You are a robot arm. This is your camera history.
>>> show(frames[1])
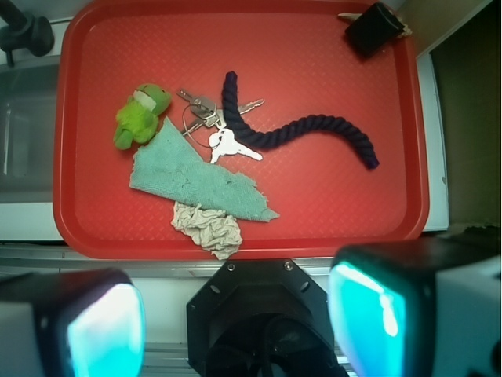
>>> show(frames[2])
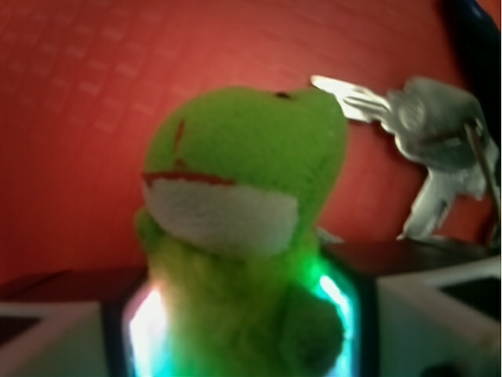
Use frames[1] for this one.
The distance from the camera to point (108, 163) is 11.0 inches.
